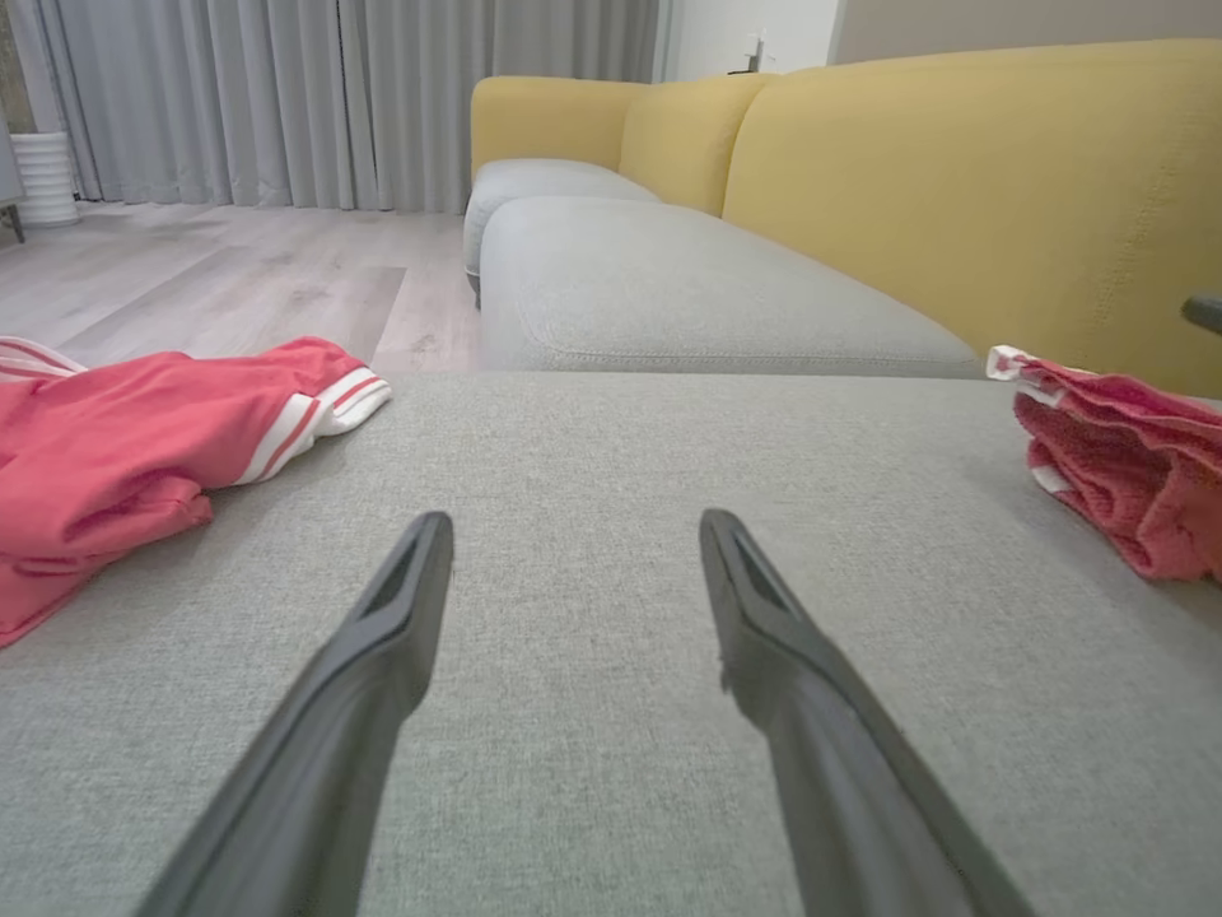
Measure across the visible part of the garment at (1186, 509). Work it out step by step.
Physical size ≈ 7.3 cm
Endpoints: (1164, 578), (1219, 413)
Size in the image = √((1219 − 1164)² + (578 − 413)²) = 174 px
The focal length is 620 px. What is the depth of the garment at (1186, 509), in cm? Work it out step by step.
Depth = focal length × physical size ÷ size in the image = 620 × 7.3 ÷ 174 = 26.0 cm
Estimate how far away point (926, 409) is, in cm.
41.1
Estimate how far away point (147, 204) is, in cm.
322.4
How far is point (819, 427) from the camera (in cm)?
37.3
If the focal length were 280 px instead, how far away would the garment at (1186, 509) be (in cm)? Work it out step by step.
Depth = focal length × physical size ÷ size in the image = 280 × 7.3 ÷ 174 = 11.7 cm
